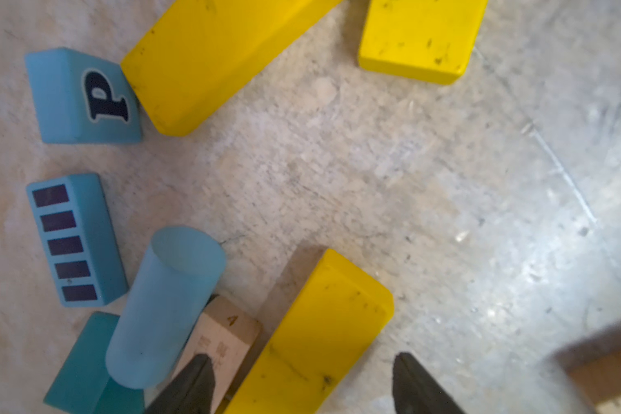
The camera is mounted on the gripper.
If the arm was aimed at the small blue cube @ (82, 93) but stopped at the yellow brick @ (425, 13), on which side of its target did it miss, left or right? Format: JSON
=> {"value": "right"}
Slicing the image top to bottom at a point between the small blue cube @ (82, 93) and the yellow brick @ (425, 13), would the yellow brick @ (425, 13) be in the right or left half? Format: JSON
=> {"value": "right"}
